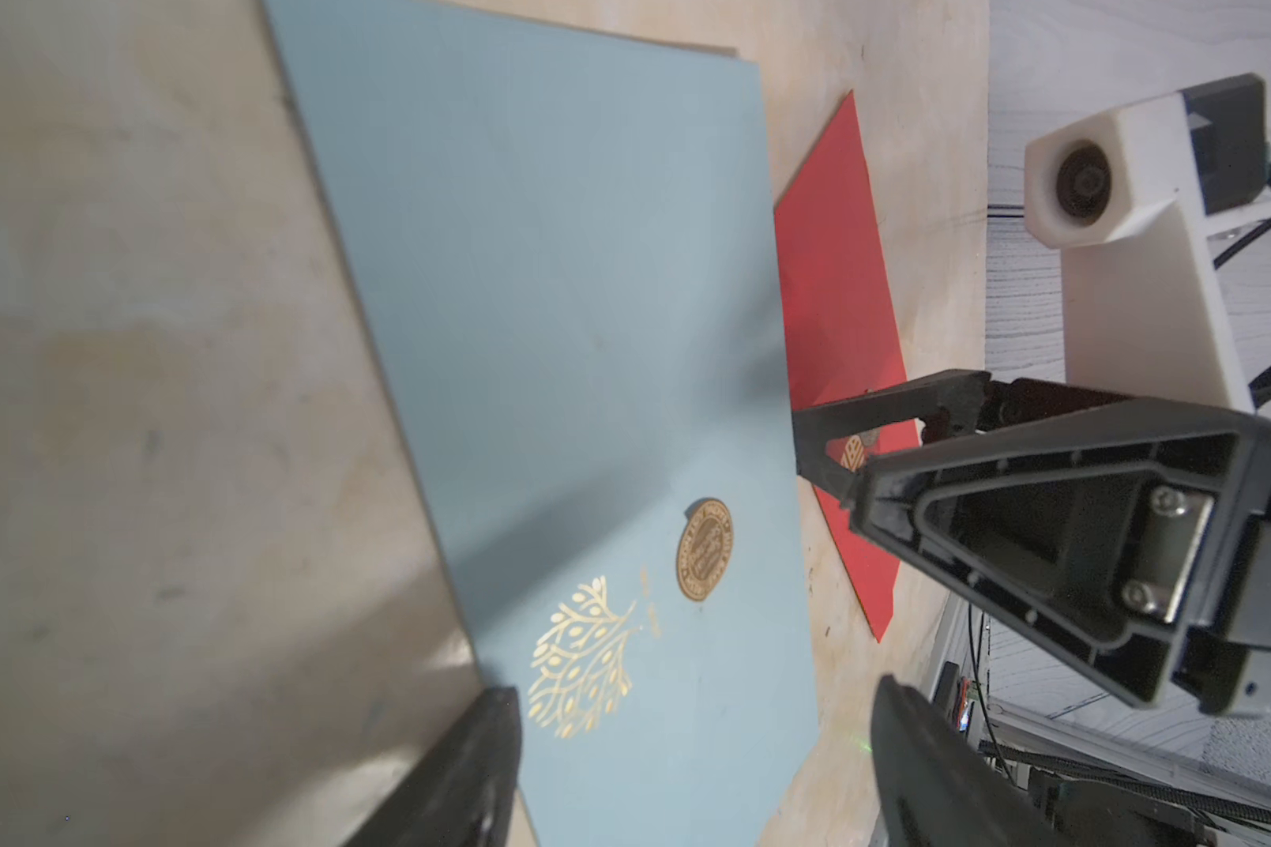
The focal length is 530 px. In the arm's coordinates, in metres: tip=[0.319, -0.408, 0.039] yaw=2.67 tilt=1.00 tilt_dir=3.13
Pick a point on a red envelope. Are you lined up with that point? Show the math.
Red envelope: at (836, 299)
Going straight down, the gripper lands at: (594, 660)
Error right in the picture ≈ 0.118 m
Error up in the picture ≈ 0.076 m
Picture right, in the arm's axes = (cos(yaw), sin(yaw)) = (cos(2.67), sin(2.67)) = (-0.891, 0.454)
Picture up, in the arm's axes = (-sin(yaw), cos(yaw)) = (-0.454, -0.891)
Move = error right × picture right + error up × picture up = 0.118 × (-0.891, 0.454) + 0.076 × (-0.454, -0.891) = (-0.140, -0.014) m
Target = tip + move = (0.319, -0.408) + (-0.140, -0.014) = (0.179, -0.422) m
Distance to move = √((-0.140)² + (-0.014)²) = 0.141 m
Lined up (within 0.02 m)? 0.141 ≥ 0.02, so no
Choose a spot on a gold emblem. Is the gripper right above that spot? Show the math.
Gold emblem: at (583, 683)
Going straight down, the gripper lands at: (594, 660)
Error right in the picture ≈ -0.004 m
Error up in the picture ≈ -0.004 m
Picture right, in the arm's axes = (cos(yaw), sin(yaw)) = (cos(2.67), sin(2.67)) = (-0.891, 0.454)
Picture up, in the arm's axes = (-sin(yaw), cos(yaw)) = (-0.454, -0.891)
Move = error right × picture right + error up × picture up = -0.004 × (-0.891, 0.454) + (-0.004) × (-0.454, -0.891) = (0.005, 0.002) m
Target = tip + move = (0.319, -0.408) + (0.005, 0.002) = (0.324, -0.406) m
Distance to move = √(0.005² + 0.002²) = 0.005 m
Lined up (within 0.02 m)? 0.005 < 0.02, so yes
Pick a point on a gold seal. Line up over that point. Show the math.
Gold seal: at (704, 548)
Going straight down, the gripper lands at: (594, 660)
Error right in the picture ≈ 0.038 m
Error up in the picture ≈ 0.011 m
Picture right, in the arm's axes = (cos(yaw), sin(yaw)) = (cos(2.67), sin(2.67)) = (-0.891, 0.454)
Picture up, in the arm's axes = (-sin(yaw), cos(yaw)) = (-0.454, -0.891)
Move = error right × picture right + error up × picture up = 0.038 × (-0.891, 0.454) + 0.011 × (-0.454, -0.891) = (-0.039, 0.007) m
Target = tip + move = (0.319, -0.408) + (-0.039, 0.007) = (0.280, -0.401) m
Distance to move = √((-0.039)² + 0.007²) = 0.040 m
Lined up already (within 0.02 m)? 0.040 ≥ 0.02, so no
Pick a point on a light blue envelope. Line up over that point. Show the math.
Light blue envelope: at (547, 173)
Going straight down, the gripper lands at: (594, 660)
Error right in the picture ≈ -0.012 m
Error up in the picture ≈ 0.086 m
Picture right, in the arm's axes = (cos(yaw), sin(yaw)) = (cos(2.67), sin(2.67)) = (-0.891, 0.454)
Picture up, in the arm's axes = (-sin(yaw), cos(yaw)) = (-0.454, -0.891)
Move = error right × picture right + error up × picture up = -0.012 × (-0.891, 0.454) + 0.086 × (-0.454, -0.891) = (-0.028, -0.082) m
Target = tip + move = (0.319, -0.408) + (-0.028, -0.082) = (0.291, -0.490) m
Distance to move = √((-0.028)² + (-0.082)²) = 0.087 m
Lined up already (within 0.02 m)? 0.087 ≥ 0.02, so no
